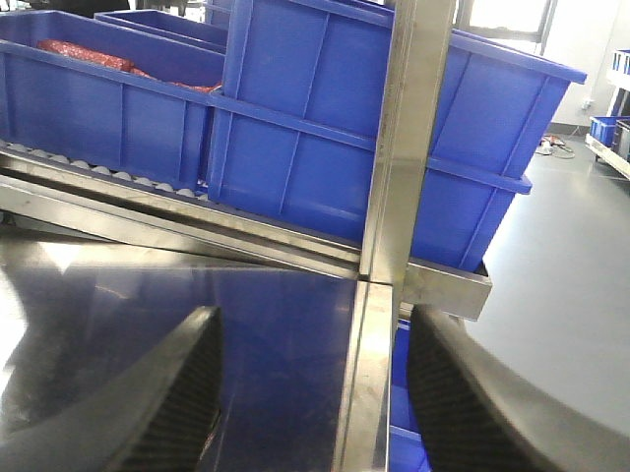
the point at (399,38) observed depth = 54 cm
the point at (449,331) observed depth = 10 cm
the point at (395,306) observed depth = 65 cm
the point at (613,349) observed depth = 193 cm
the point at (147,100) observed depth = 75 cm
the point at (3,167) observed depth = 75 cm
